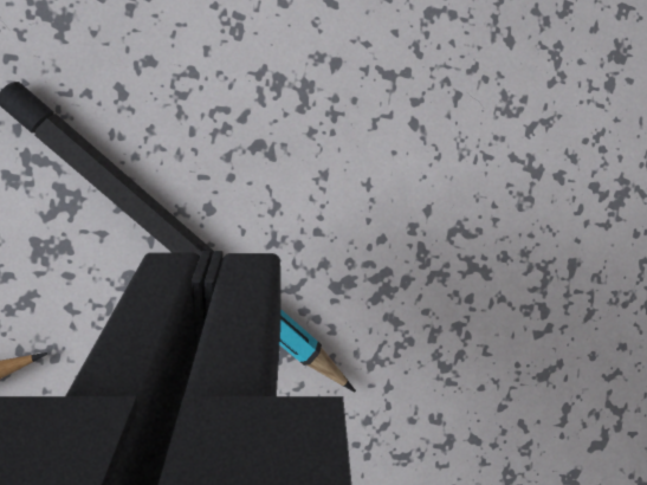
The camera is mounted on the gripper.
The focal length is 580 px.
How much more forward travel do the fingers need to be level with the pencil at x=141, y=207? Reply in plain English.
The pencil at x=141, y=207 lies ahead of the gripper tips, along the gripper axis, by 48 millimeters.
What planar move lines the claw up with the pencil at x=141, y=207, no forward motion? Reply in plain English.
To center the pencil at x=141, y=207 on the tool axis, the gripper moves 29 millimeters left and 3 millimeters up.
You're trying to reach the point at x=542, y=476. Move left or right? Reply in plain English.
In the photo, the point at x=542, y=476 is found to the right of the gripper.
Along the gripper's pointing direction, would the point at x=542, y=476 lie beyond a 95 millimeters advance? (Y/N)
N.
